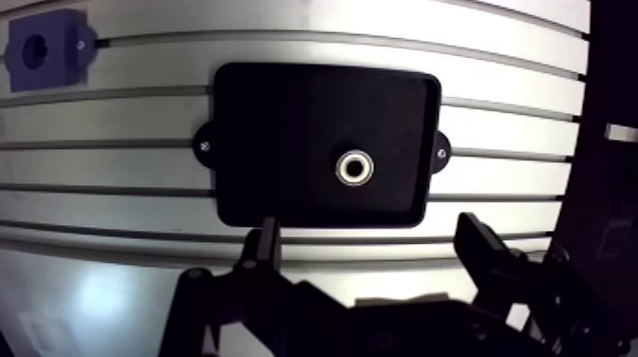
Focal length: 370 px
[request] Order point (529,243) and the tray located at (274,114) by distance to the camera: which is closest?
(A) the tray located at (274,114)
(B) point (529,243)
[reply] A
[request] Is the bearing located at (354,168) at less than 50 centimeters from the camera?
(A) Yes
(B) No
[reply] A
[request] Is point (65,100) more distant from the camera than 13 centimeters?
(A) No
(B) Yes
[reply] B
[request] How far is point (507,113) from where the picture was taken?
(A) 33.3 centimeters
(B) 74.0 centimeters
(C) 49.7 centimeters
(D) 22.3 centimeters
[reply] A
